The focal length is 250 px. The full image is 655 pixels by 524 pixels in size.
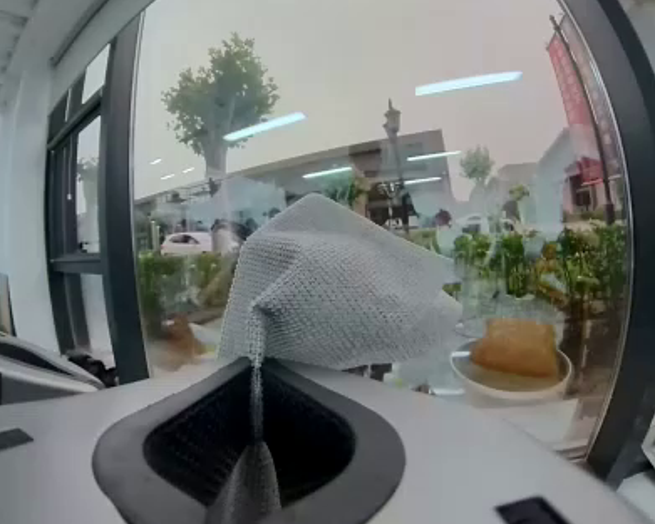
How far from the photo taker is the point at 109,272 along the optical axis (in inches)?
29.62

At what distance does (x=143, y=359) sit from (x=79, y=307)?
790 mm

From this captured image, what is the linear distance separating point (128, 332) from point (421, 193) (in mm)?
1204

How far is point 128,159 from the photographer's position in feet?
2.613

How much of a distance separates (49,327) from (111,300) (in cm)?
98.2

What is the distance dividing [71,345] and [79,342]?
82 mm

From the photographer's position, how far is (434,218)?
72.9 cm

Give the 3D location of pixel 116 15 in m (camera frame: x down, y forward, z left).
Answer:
(-1.098, 0.546, 0.868)

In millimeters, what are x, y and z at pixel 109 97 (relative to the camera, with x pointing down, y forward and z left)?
(-696, 673, 891)

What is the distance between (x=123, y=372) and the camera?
798 mm

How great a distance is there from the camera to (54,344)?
1031 millimetres

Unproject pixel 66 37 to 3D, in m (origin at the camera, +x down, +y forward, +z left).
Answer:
(-1.393, 0.646, 1.531)

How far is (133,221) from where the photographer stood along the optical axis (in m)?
0.841

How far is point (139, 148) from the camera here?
842 mm

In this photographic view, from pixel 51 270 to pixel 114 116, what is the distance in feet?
3.709

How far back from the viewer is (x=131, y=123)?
2.578ft

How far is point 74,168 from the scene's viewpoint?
898 millimetres
